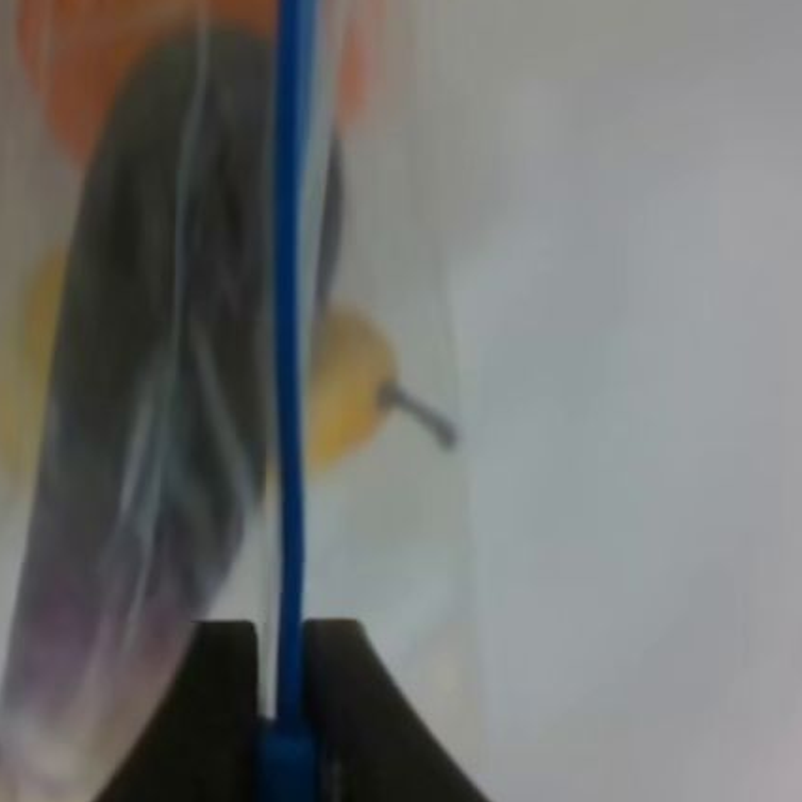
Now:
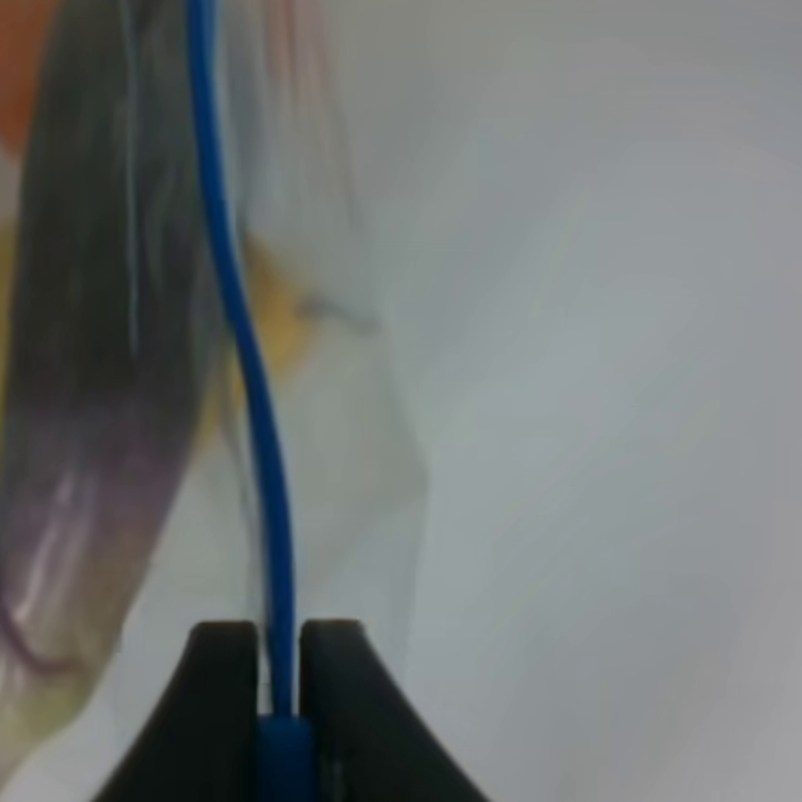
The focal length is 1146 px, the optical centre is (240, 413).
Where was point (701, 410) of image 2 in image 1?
[779, 493]
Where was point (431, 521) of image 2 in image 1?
[460, 598]
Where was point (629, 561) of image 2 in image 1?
[673, 656]
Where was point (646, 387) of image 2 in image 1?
[723, 463]
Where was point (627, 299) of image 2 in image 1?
[719, 360]
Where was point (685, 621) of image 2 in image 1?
[722, 725]
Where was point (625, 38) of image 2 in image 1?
[767, 52]
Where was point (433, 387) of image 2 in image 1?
[484, 445]
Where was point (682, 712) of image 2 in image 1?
out of view
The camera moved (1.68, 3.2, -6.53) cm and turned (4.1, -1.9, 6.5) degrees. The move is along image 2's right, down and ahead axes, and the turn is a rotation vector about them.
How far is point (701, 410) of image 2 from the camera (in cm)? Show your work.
Same point in image 1: (779, 493)
Lens distortion: small
Corrected for the turn = (779, 493) rotated by (-4.1, 1.9, -6.5) degrees = (840, 512)
Parallax in x = 840 - 701 = 139 px
Pixels from centre = 840 - 240 = 600 px
Depth = (focal length × move right - pixels from centre × move ahead) / parallax = (1146 × 1.68 - 600 × (-6.53)) / 139 = (1925.28 - (-3918)) / 139 = 5843.28 / 139 = 42.0 cm
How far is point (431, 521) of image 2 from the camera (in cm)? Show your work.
Same point in image 1: (460, 598)
Lens distortion: small
Corrected for the turn = (460, 598) rotated by (-4.1, 1.9, -6.5) degrees = (528, 656)
Parallax in y = 656 - 521 = 135 px
Pixels from centre = 656 - 413 = 243 px
Depth = (focal length × move down - pixels from centre × move ahead) / parallax = (1146 × 3.2 - 243 × (-6.53)) / 135 = (3667.2 - (-1586.79)) / 135 = 5253.99 / 135 = 38.9 cm
